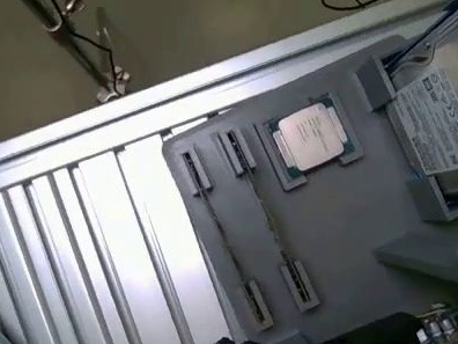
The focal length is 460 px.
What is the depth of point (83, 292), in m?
0.359
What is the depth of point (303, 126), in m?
0.333
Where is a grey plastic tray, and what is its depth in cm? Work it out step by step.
Position in the image: (341, 211)
Opposite edges: (212, 262), (412, 174)
Span in the image = √((412 - 212)² + (262 - 174)²) = 219 px
Real span ≈ 16.6 cm
Depth = focal length × real span / span in the image = 460 × 16.6 / 219 = 34.9 cm
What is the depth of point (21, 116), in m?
1.214
